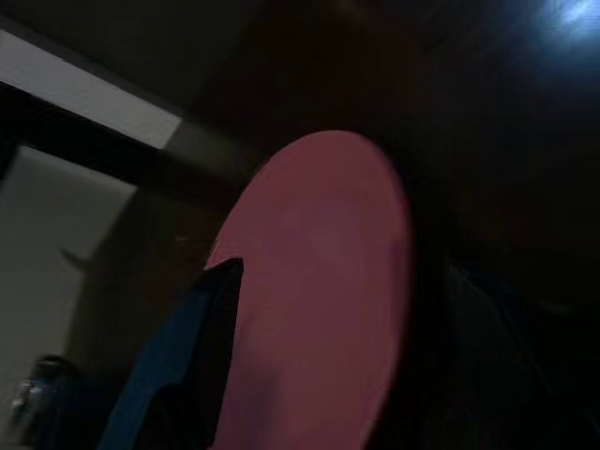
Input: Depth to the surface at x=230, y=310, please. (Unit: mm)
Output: The scene depth at the surface at x=230, y=310 is 98 millimetres.
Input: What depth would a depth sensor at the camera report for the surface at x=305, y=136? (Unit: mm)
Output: The camera is separated from the surface at x=305, y=136 by 261 millimetres.
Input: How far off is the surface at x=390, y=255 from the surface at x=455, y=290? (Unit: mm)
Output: As the crow flies, the surface at x=455, y=290 to the surface at x=390, y=255 is 58 millimetres.
